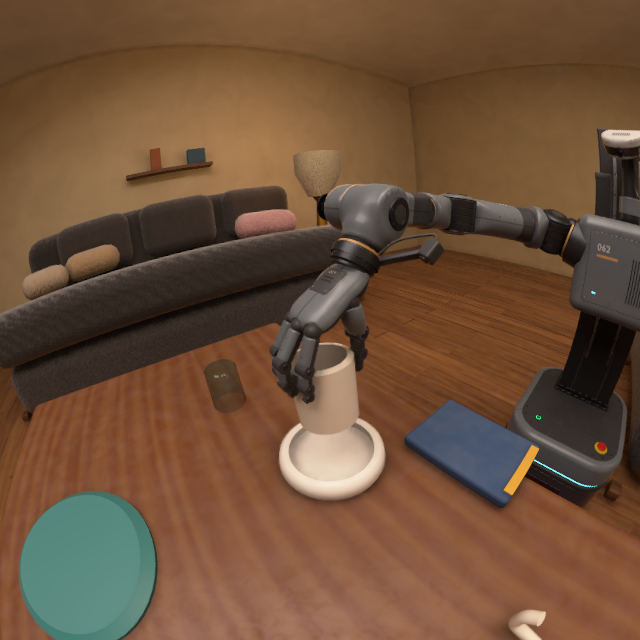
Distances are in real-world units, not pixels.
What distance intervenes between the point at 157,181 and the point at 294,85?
6.446ft

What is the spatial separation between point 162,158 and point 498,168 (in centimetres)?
413.6

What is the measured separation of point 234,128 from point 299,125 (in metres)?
0.810

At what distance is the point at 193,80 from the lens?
6.543 ft

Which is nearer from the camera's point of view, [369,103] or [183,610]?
[183,610]

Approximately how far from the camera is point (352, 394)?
1.189ft

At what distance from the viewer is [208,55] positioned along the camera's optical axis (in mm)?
1942

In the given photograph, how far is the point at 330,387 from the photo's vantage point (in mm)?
337

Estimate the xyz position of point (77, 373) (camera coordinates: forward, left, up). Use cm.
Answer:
(114.3, 131.5, -29.0)

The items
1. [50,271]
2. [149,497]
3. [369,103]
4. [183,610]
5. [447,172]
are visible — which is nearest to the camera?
[183,610]

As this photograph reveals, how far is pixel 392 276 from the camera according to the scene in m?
2.972

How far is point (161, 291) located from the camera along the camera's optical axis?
50.86 inches

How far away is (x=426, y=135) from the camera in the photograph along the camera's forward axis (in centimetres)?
376.7

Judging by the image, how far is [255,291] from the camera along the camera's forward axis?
1.716m

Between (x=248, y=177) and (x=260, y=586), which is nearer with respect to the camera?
(x=260, y=586)

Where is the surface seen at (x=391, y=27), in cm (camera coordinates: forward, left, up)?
(181.9, -75.5, 309.0)

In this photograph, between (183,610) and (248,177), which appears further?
(248,177)

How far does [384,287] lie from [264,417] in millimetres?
2255

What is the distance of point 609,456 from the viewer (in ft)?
1.405

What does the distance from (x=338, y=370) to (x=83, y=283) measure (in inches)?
56.88

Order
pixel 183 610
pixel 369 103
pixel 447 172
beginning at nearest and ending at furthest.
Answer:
pixel 183 610 < pixel 369 103 < pixel 447 172

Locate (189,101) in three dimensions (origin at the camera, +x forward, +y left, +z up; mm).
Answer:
(2074, 1309, 2192)

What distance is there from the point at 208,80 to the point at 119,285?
2.498 metres
